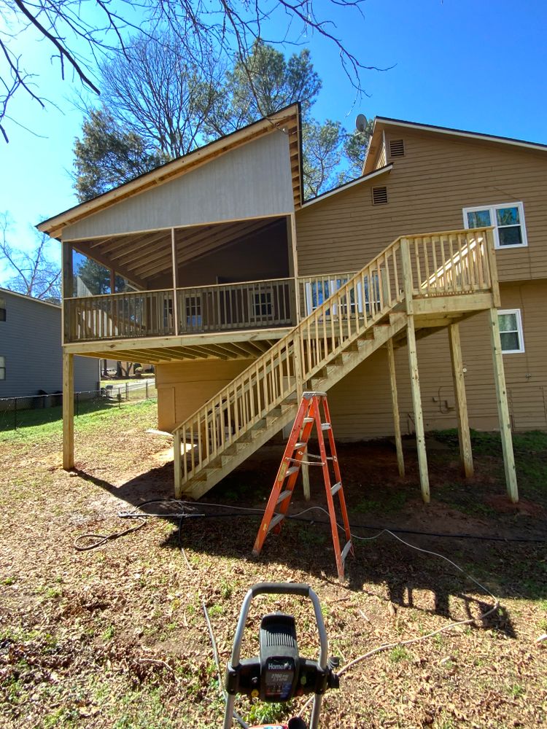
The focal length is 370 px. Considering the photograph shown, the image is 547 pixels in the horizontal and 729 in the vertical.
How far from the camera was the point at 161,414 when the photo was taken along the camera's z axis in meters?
11.5

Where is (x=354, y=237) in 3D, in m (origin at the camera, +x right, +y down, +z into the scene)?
(2.24, -3.54, 10.18)

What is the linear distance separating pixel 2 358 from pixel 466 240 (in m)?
20.0

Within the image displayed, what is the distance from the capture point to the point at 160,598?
350 cm

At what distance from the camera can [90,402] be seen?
69.1ft

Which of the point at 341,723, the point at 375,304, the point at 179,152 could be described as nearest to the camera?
the point at 341,723

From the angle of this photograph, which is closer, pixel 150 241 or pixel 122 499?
pixel 122 499

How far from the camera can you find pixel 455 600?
3439 millimetres

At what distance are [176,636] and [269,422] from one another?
3.15 m

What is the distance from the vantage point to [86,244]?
29.0 feet

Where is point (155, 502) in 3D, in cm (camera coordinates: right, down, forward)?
(-195, 228, 604)

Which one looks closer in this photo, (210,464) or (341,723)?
(341,723)

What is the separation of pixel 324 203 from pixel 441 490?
8001mm

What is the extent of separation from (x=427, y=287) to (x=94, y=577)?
5924mm

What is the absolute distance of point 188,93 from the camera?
16703 mm

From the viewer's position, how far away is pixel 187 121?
58.4 feet

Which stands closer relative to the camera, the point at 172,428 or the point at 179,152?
the point at 172,428

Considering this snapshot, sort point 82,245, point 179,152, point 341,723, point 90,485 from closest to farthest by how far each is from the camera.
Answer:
1. point 341,723
2. point 90,485
3. point 82,245
4. point 179,152

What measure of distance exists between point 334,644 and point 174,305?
6304 mm

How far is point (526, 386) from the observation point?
956cm

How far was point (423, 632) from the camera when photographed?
3.00 metres

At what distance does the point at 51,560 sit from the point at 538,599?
515 centimetres

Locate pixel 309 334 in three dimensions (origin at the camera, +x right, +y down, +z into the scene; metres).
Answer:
(0.56, -0.47, 5.70)
